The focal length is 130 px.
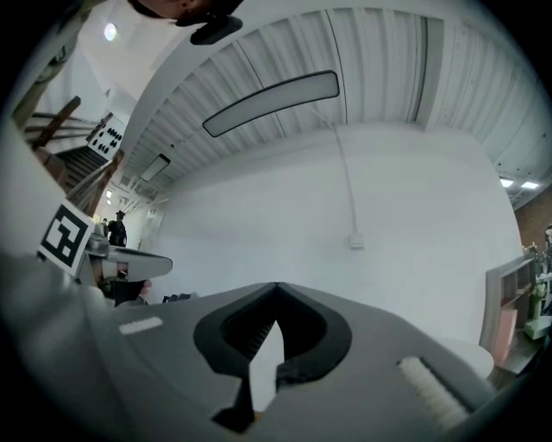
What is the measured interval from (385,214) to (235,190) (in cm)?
135.5

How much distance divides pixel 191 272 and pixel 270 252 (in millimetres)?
954

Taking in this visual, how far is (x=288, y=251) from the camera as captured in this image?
2.890 feet

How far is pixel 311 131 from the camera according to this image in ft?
4.14

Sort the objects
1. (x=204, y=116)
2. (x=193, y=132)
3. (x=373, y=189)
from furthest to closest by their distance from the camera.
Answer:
(x=193, y=132) > (x=204, y=116) > (x=373, y=189)

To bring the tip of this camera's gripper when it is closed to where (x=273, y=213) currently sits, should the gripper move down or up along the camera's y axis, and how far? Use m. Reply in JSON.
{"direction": "up", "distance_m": 0.094}

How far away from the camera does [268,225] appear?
1.02 metres

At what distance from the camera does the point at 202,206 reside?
1505 mm

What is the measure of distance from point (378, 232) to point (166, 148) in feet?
9.32

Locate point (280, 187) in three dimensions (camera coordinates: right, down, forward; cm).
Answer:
(1.9, -27.1, 111.4)

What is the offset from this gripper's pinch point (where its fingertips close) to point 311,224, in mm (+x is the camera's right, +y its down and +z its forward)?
(240, -16, 783)

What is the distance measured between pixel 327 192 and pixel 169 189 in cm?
319.9

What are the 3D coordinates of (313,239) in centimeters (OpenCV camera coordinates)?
(23.4, 13.9, 84.5)

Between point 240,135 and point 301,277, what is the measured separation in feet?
5.51

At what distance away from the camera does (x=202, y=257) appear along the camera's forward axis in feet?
3.90

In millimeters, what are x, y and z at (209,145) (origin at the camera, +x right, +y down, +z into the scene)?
(-982, -1038, 1566)

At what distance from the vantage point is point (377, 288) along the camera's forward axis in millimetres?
585

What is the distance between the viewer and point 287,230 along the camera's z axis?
37.02 inches

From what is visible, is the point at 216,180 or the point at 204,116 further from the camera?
the point at 216,180

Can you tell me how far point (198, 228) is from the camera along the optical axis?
1.38 metres

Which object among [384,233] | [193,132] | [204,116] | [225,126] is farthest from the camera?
[193,132]

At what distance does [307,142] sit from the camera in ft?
3.99

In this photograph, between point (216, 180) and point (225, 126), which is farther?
point (216, 180)

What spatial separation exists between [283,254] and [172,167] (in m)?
2.65

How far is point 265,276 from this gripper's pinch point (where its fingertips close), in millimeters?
853

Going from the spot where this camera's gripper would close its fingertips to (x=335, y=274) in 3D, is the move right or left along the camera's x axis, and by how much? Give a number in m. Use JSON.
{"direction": "right", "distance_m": 0.353}
